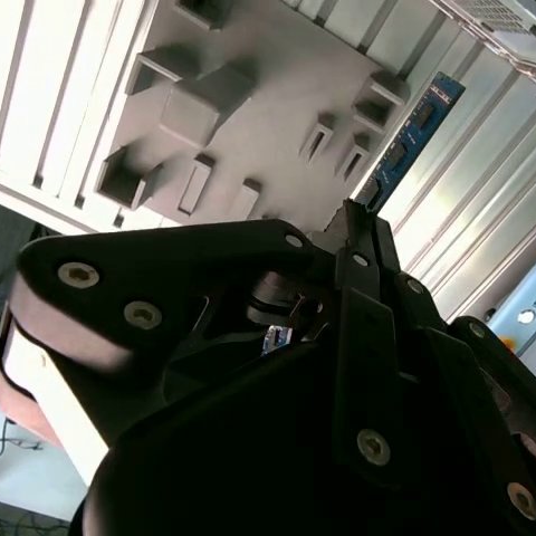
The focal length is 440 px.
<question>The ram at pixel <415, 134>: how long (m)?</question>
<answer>0.054 m.</answer>
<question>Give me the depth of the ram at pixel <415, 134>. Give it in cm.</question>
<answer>16.3 cm.</answer>
